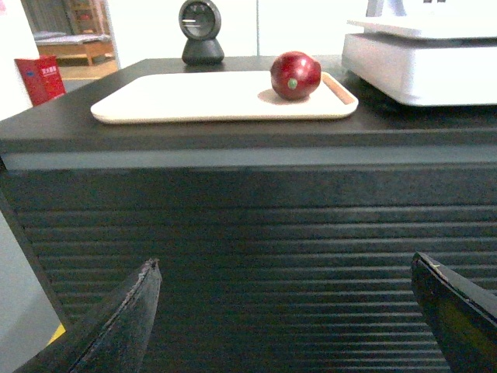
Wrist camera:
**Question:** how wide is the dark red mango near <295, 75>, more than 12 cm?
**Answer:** no

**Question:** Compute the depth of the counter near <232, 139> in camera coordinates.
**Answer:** 31.5 cm

